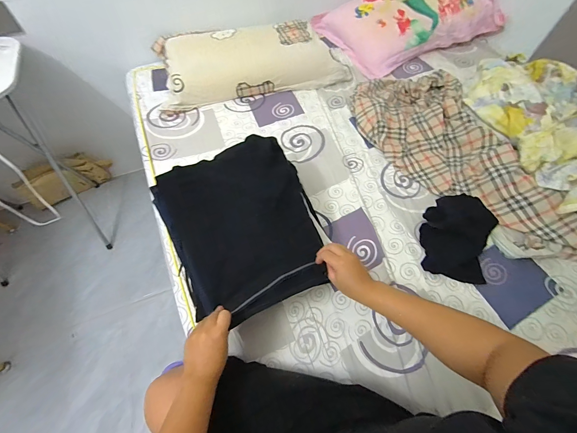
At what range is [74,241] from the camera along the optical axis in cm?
122.9

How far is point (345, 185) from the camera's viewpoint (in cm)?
75.4

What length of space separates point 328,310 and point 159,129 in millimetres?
770

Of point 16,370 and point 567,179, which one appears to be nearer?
point 567,179

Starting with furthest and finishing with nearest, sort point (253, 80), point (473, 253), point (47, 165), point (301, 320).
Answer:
point (47, 165)
point (253, 80)
point (473, 253)
point (301, 320)

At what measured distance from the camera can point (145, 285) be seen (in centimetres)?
112.0

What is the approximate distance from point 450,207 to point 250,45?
35.41 inches

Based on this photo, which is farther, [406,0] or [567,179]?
[406,0]

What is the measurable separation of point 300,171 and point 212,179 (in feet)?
0.949

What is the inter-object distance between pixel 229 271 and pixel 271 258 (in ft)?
0.296

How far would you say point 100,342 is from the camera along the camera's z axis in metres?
1.039

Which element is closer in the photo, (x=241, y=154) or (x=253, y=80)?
(x=241, y=154)

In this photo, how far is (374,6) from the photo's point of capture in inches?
43.11

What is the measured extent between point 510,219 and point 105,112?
5.239 feet

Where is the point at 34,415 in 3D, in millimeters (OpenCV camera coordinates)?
(-826, 646, 903)

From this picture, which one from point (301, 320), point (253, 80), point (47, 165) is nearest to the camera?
point (301, 320)

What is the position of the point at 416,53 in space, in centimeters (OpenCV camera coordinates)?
(51.5, -65.4, 111.8)

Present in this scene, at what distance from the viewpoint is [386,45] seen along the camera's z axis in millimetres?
1065

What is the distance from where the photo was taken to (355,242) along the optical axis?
26.15 inches

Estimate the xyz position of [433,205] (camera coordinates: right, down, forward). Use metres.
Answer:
(0.367, -0.027, 0.707)

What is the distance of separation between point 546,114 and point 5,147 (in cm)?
160.7

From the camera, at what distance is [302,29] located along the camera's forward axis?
1.117m

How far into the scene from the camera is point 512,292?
1.956ft
